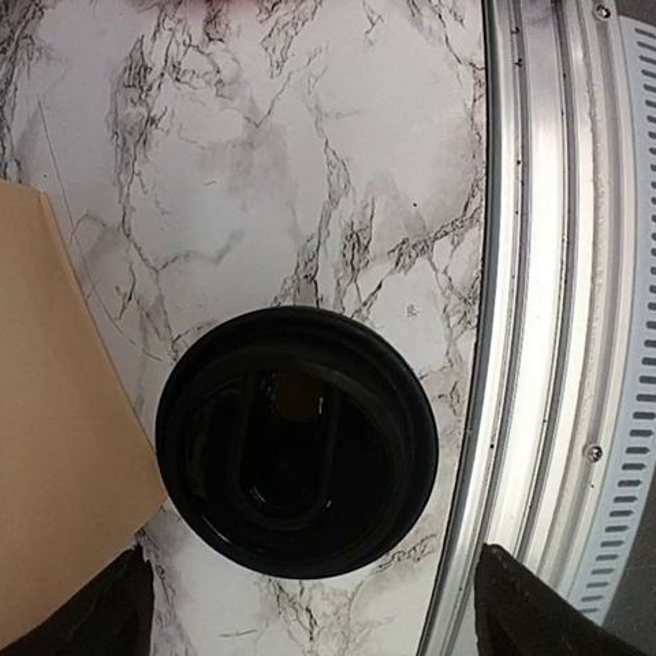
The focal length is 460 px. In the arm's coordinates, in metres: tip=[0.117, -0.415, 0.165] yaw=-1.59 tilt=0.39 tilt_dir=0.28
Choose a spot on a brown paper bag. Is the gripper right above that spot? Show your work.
Brown paper bag: at (12, 477)
Going straight down, the gripper lands at: (325, 518)
Offset right in the image ~ -0.125 m
Offset up in the image ~ -0.003 m
Image right, in the arm's axes = (cos(yaw), sin(yaw)) = (cos(-1.59), sin(-1.59)) = (-0.019, -1.000)
Image up, in the arm's axes = (-sin(yaw), cos(yaw)) = (1.000, -0.019)
Move = offset right * image right + offset up * image up = -0.125 * (-0.019, -1.000) + (-0.003) * (1.000, -0.019) = (-0.001, 0.125) m
New position = tip + move = (0.117, -0.415) + (-0.001, 0.125) = (0.116, -0.290) m
Length of the move = sqrt((-0.001)**2 + 0.125**2) = 0.125 m
Lined up (within 0.02 m)? 0.125 >= 0.02, so no
